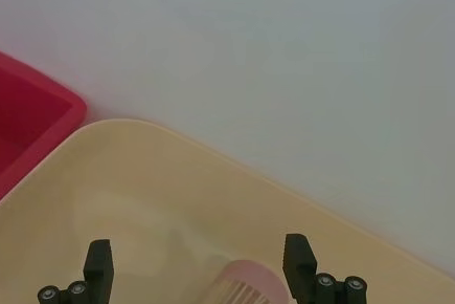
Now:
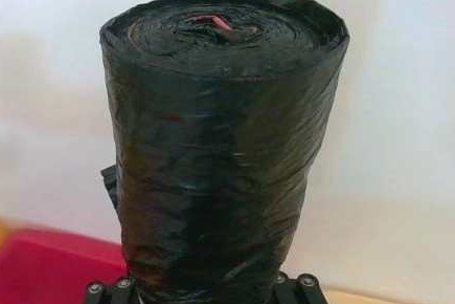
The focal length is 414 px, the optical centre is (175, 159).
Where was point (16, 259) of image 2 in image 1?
out of view
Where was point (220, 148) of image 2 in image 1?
moved
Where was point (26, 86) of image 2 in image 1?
out of view
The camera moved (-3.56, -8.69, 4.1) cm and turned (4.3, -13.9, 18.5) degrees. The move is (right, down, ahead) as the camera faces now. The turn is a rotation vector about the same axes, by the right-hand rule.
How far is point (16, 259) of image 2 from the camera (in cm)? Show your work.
Same point in image 1: out of view, so can't triangulate
Depth ≈ 28.6 cm
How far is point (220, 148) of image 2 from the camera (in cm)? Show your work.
Same point in image 1: it moved, so can't triangulate
Depth ≈ 7.7 cm
